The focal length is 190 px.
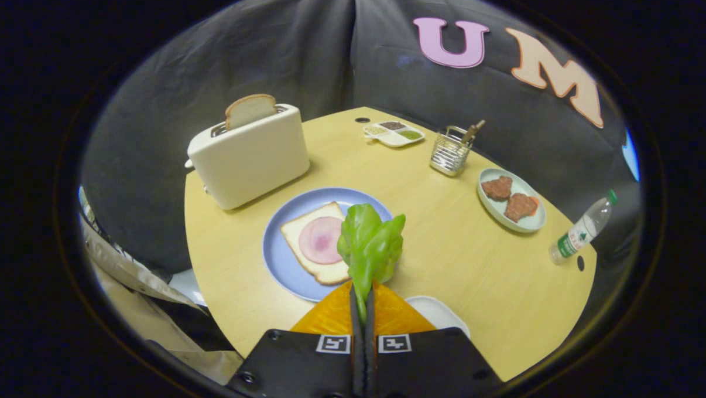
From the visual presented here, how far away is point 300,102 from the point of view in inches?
30.66

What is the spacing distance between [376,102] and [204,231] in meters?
0.86

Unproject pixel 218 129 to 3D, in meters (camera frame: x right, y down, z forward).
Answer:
(-0.275, -0.166, 0.295)

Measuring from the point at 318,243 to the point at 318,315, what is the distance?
176 mm

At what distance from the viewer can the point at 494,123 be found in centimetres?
45.0

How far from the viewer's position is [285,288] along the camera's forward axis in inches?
8.28

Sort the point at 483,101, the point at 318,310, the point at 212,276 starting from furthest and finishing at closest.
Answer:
1. the point at 483,101
2. the point at 212,276
3. the point at 318,310

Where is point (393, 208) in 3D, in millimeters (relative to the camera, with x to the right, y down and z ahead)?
(75, 21, 355)

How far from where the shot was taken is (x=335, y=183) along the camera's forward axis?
40.8 centimetres

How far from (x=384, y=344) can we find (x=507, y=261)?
338 millimetres

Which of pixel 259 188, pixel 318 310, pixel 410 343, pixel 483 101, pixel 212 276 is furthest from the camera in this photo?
pixel 483 101

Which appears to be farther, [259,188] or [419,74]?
[419,74]

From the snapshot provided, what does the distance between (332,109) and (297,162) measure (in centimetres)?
67.0

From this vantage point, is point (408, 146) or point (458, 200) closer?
point (458, 200)

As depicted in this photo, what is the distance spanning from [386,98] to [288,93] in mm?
441

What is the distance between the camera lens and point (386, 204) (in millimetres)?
361

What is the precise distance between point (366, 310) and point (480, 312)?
0.804 feet

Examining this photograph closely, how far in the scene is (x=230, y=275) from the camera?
24.7cm

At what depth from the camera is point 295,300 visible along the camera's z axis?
0.737ft

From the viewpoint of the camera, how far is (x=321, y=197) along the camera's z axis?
340 mm

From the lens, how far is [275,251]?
265 mm

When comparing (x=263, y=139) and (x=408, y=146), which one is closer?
(x=263, y=139)

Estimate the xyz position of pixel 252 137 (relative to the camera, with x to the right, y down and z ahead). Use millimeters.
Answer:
(-168, -119, 274)
